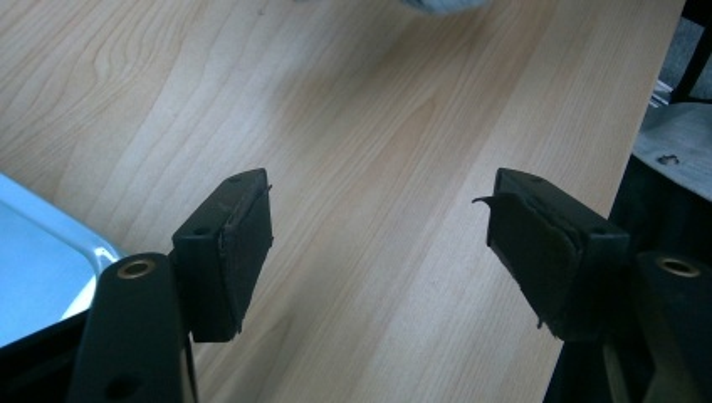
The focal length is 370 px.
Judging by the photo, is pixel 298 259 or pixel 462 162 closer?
pixel 298 259

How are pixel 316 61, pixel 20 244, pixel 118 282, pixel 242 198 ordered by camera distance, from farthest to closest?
pixel 316 61 → pixel 20 244 → pixel 242 198 → pixel 118 282

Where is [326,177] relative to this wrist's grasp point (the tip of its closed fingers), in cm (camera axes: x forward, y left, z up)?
(8.3, 2.0, 0.8)

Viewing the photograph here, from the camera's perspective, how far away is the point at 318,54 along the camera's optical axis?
0.689 feet

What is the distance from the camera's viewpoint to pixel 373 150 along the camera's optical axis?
0.198m

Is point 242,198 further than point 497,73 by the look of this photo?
No

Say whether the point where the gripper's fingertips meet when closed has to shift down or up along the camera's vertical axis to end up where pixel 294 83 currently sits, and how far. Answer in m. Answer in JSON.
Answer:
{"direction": "up", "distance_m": 0.061}

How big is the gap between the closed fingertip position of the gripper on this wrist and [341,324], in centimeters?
9.0

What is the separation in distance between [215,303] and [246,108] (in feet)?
0.462

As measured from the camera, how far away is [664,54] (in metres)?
0.250

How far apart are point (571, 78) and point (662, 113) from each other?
7.2 centimetres

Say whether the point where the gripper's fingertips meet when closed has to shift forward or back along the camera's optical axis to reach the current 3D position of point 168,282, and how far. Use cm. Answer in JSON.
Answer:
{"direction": "back", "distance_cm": 4.0}

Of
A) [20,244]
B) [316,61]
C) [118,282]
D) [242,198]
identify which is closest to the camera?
[118,282]

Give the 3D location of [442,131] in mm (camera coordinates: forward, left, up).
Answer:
(207, -49, 40)

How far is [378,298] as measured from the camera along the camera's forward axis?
6.99 inches

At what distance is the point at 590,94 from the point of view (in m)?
0.231

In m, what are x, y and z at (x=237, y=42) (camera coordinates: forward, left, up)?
(0.205, 0.067, 0.090)

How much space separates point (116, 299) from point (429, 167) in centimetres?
16.4

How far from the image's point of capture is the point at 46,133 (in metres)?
0.176

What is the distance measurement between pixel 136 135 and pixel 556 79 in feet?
0.808

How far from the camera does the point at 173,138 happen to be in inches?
7.26

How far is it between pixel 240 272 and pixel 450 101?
0.171m

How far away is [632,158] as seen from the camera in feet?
0.751

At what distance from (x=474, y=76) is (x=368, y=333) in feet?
0.528

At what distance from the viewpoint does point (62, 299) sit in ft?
0.513

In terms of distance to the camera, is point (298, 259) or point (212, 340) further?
point (298, 259)

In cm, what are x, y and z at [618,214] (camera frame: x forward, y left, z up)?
(21.6, -15.7, -0.7)
